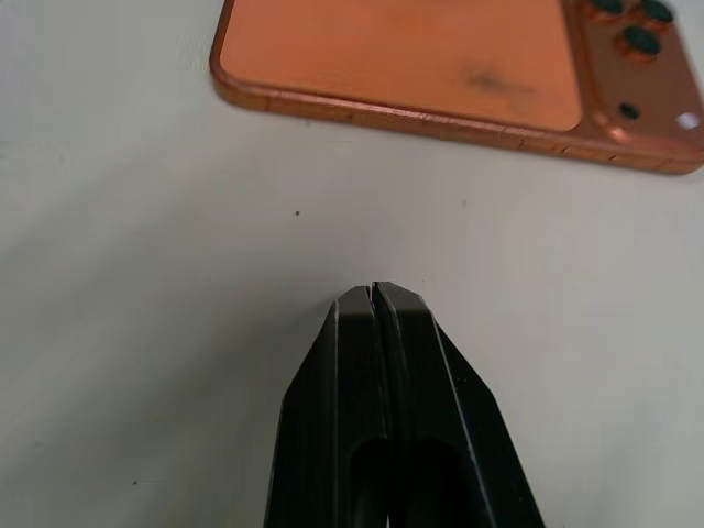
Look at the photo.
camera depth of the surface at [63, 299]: 96 mm
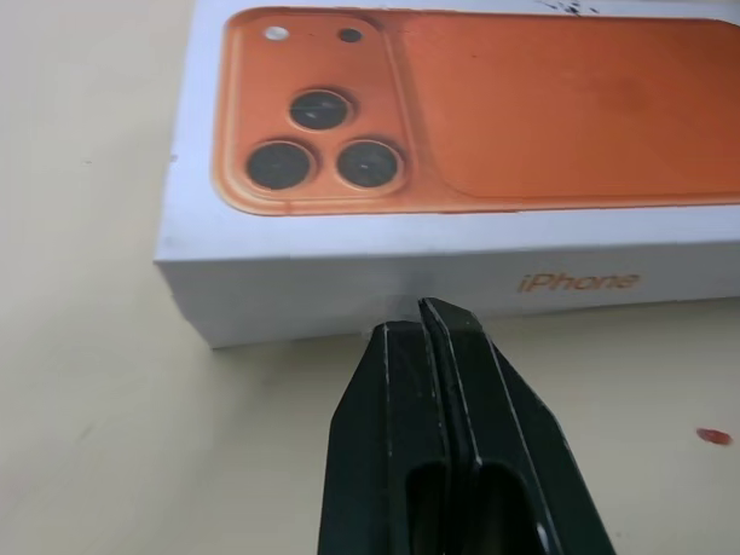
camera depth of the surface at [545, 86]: 122 mm
